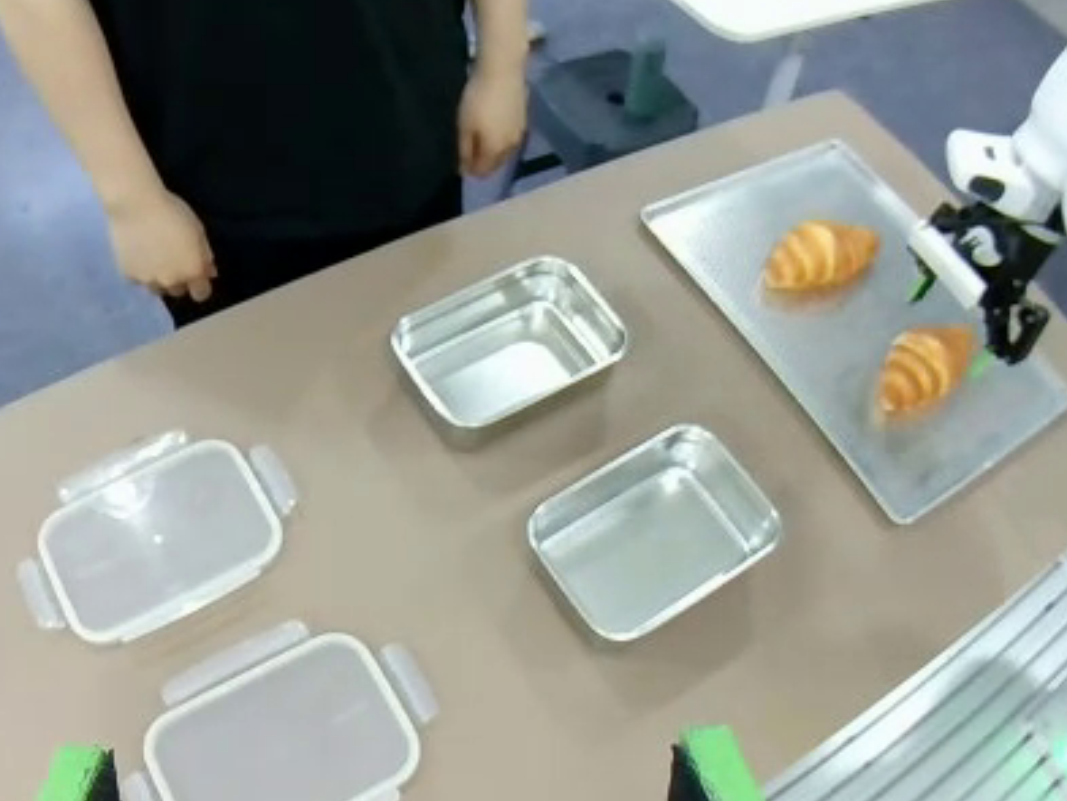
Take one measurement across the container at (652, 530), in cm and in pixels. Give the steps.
Real size: about 13.0 cm
Opposite edges: (610, 466), (699, 599)
Size in the image = sqrt((699 - 610)^2 + (599 - 466)^2) = 160 px
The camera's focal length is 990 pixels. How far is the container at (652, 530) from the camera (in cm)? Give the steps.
Depth = focal length * real size / size in the image = 990 * 13.0 / 160 = 80.4 cm
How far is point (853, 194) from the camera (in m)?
0.990
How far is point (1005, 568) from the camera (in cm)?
77.6
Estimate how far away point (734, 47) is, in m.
2.475
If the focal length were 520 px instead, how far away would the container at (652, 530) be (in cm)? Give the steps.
Depth = focal length * real size / size in the image = 520 * 13.0 / 160 = 42.2 cm
